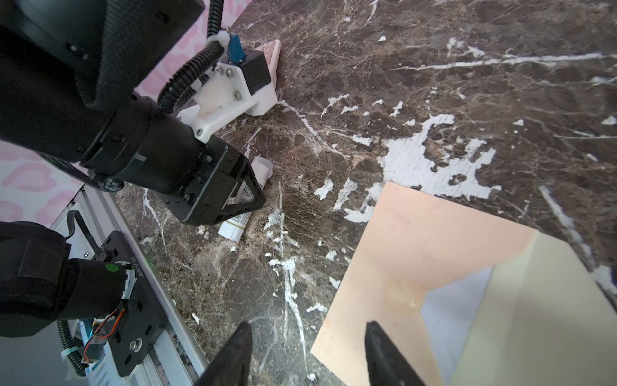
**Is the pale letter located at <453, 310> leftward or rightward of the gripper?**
right

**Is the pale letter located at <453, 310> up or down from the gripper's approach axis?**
down

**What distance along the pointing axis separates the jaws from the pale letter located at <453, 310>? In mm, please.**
43

